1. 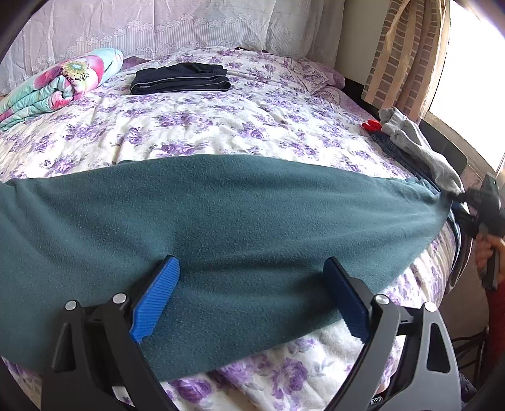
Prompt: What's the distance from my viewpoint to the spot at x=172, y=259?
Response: 0.094 meters.

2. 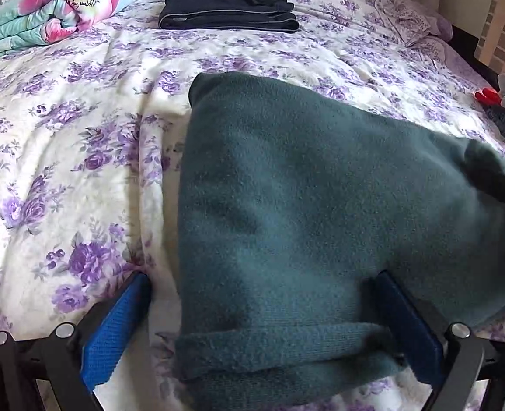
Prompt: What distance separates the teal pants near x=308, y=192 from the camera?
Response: 0.117 meters.

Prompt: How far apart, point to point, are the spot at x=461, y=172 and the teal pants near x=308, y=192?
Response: 0.121 meters.

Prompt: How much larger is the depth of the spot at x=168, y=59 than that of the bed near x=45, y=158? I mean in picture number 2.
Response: 0.127 meters.

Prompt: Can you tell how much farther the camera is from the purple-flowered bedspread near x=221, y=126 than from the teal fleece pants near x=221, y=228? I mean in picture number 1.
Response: 0.131 meters.

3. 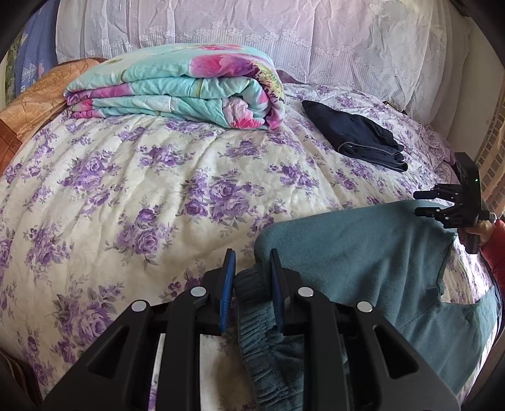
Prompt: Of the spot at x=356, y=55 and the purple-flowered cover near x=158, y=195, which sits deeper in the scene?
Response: The spot at x=356, y=55.

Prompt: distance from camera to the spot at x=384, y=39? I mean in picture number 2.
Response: 0.558 meters.

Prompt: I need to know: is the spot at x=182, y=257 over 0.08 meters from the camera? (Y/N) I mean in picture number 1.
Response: Y.

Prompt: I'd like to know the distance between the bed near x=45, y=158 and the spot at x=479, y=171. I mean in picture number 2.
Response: 0.298 meters.

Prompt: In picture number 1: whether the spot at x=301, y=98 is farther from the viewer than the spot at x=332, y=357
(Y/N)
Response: Y.

